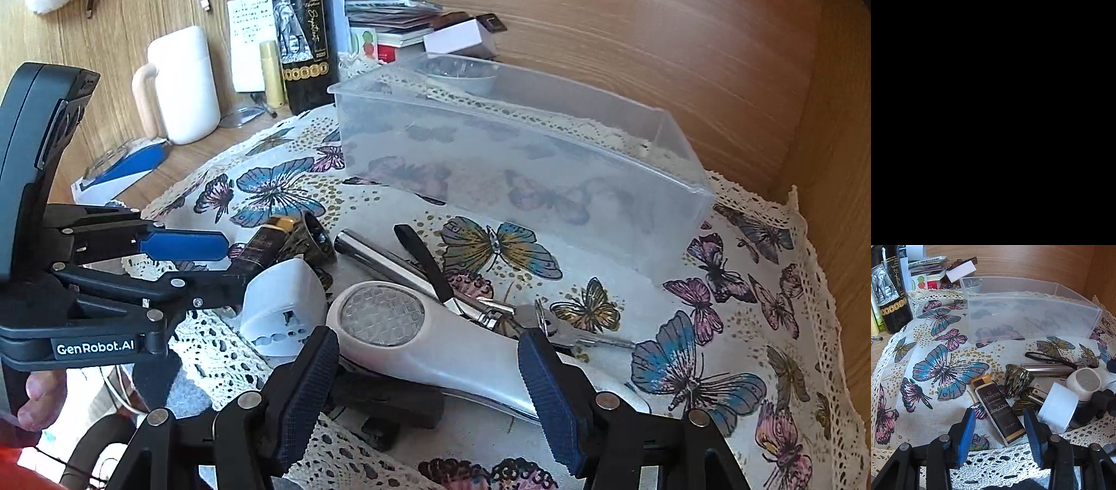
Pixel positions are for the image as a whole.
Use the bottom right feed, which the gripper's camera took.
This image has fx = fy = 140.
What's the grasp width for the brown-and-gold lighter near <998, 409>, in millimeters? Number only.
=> 22
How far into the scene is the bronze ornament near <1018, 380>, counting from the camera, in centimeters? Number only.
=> 13.7
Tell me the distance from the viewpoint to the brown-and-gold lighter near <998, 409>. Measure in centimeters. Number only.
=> 12.9
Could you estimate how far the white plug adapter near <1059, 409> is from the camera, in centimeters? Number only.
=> 10.9
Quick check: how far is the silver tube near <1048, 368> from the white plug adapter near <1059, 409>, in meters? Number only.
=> 0.071
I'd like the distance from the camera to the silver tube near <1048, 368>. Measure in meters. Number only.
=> 0.168
